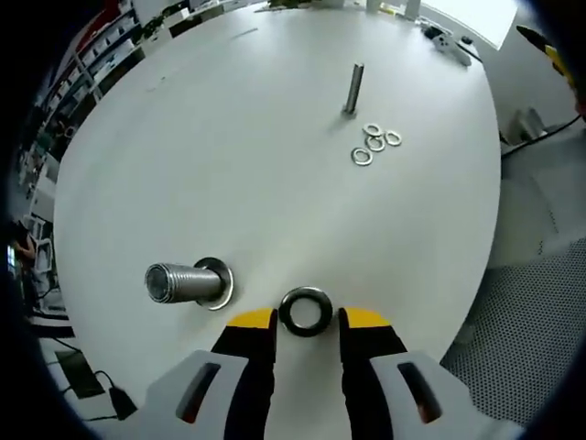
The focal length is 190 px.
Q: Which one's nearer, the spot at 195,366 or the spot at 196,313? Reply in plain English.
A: That's the spot at 195,366.
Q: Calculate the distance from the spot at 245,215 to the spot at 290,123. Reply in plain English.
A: approx 98 mm
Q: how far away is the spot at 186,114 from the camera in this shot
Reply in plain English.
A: Roughly 182 mm.
